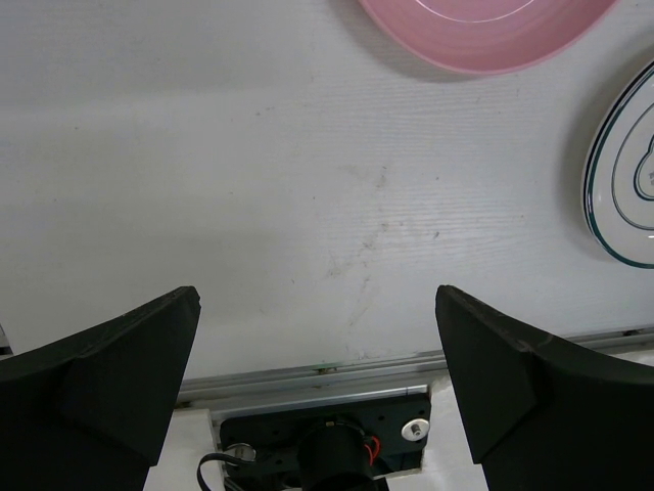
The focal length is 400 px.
How far from the camera would you say pixel <80, 151> is?
A: 6.4 inches
B: 9.8 inches
C: 15.0 inches
D: 23.1 inches
B
How far from the camera would you say pixel <257, 138> is?
A: 21.6 inches
B: 10.3 inches
B
How far from the camera would you say pixel <509, 373> is?
A: 3.6 inches
B: 5.7 inches
C: 9.2 inches
A
How far from the camera would you say pixel <145, 269> is?
A: 32.1 inches
B: 19.1 inches
C: 11.3 inches
D: 6.7 inches
C
How far from the camera would you say pixel <250, 36> is?
A: 9.3 inches
B: 19.7 inches
A
How far from the camera would you say pixel <531, 217> is?
A: 12.5 inches
B: 18.0 inches
A
Need depth of pixel <205, 418> from the camera.
A: 6.8 inches
B: 27.6 inches
C: 13.7 inches
D: 55.4 inches
C
Now find how far pixel <250, 36> is from pixel <80, 151>.
A: 10.0 inches
B: 5.1 inches
C: 7.1 inches
B
